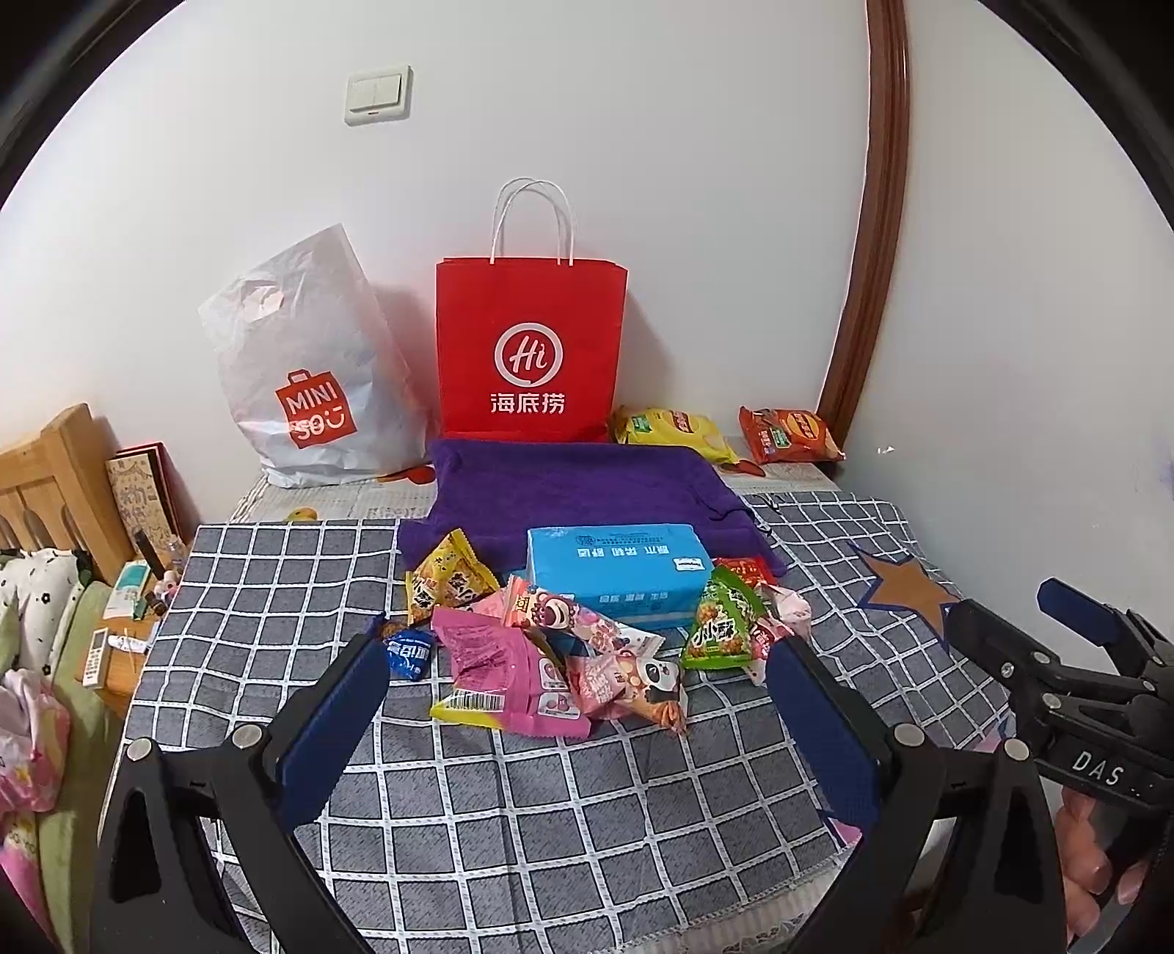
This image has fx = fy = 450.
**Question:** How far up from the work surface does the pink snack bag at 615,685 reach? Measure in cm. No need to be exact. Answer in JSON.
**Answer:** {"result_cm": 5}

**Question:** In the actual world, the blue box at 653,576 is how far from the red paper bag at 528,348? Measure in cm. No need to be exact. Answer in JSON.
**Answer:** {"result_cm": 33}

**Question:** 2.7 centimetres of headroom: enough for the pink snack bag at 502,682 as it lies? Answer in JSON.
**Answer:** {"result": false}

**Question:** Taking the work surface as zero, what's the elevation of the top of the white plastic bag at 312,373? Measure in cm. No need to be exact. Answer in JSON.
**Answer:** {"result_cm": 29}

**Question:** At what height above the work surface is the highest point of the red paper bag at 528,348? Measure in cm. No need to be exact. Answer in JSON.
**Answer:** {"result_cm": 25}

